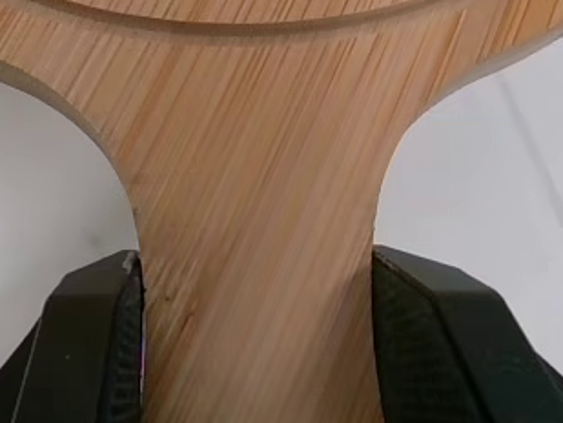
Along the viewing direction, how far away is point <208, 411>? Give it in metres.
About 0.090 m from the camera.
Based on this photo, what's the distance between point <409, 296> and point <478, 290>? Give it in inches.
Close to 0.3 in.
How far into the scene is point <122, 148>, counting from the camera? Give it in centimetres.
It's 9.8 cm away.
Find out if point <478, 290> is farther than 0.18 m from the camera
no
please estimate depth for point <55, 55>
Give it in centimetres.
Estimated at 10.0 cm.
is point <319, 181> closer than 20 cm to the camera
yes
